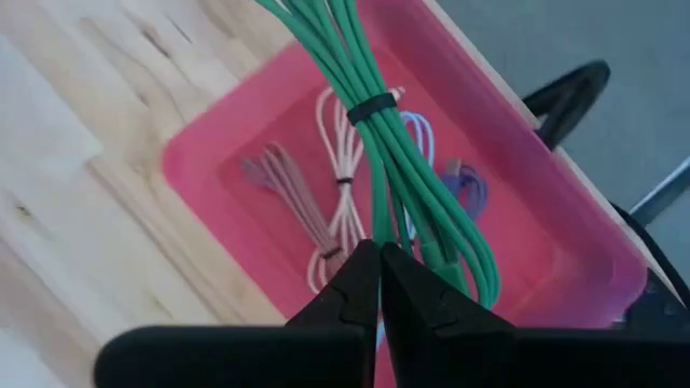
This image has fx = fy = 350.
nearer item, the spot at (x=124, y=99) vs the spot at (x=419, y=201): the spot at (x=419, y=201)
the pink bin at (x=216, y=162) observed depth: 0.27 metres
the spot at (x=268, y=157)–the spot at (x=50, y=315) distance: 0.20 metres
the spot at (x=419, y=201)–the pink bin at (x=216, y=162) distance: 0.20 metres
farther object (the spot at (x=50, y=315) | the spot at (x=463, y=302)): the spot at (x=50, y=315)
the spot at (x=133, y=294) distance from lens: 0.26 metres
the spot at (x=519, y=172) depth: 0.27 metres
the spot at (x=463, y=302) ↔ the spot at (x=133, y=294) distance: 0.27 metres
